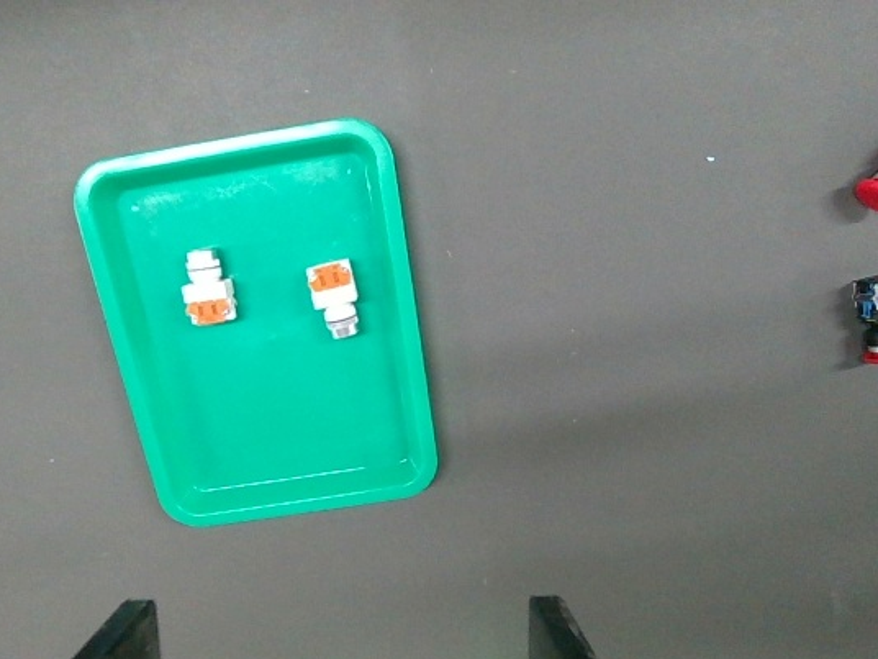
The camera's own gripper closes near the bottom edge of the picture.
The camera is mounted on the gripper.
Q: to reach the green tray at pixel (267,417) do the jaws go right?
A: No
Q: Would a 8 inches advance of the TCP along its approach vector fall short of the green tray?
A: Yes
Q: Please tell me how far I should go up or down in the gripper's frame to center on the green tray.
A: Up 0.3 inches
